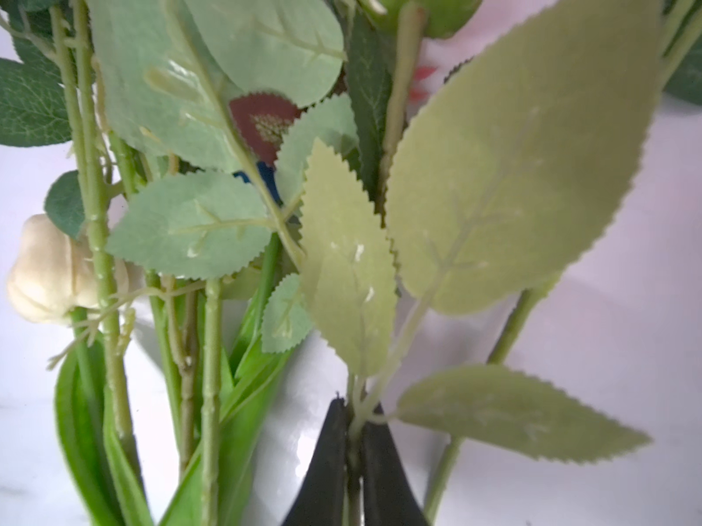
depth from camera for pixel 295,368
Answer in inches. Around 4.4 inches.
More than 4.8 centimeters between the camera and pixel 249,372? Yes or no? Yes.
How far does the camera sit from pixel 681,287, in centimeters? Around 9.3 centimeters.
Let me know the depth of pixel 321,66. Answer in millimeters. Around 77 millimeters.
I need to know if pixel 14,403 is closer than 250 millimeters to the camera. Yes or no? Yes.
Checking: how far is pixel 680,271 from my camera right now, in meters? Around 0.093 meters.
